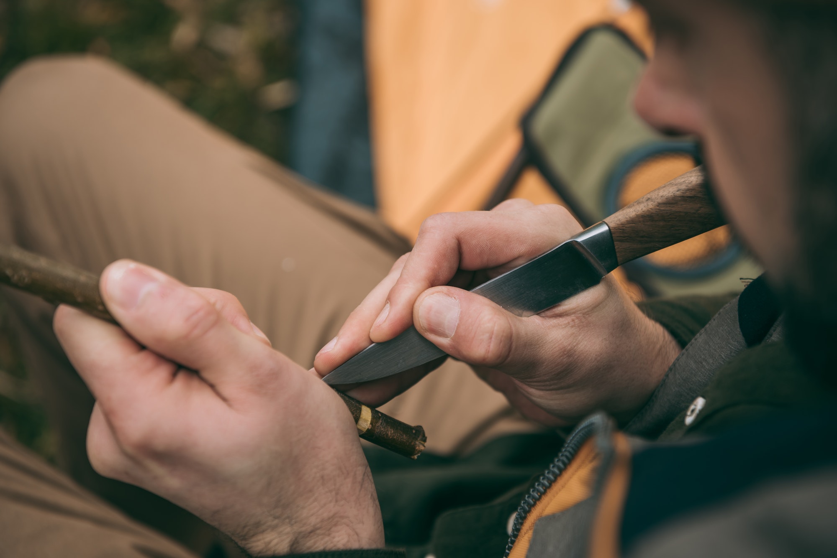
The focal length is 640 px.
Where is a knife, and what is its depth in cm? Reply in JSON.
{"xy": [560, 271], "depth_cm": 24.1}
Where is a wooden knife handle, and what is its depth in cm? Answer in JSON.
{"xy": [664, 217], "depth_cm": 23.4}
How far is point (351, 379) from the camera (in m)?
0.24
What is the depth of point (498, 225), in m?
0.25
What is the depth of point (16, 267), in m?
0.18
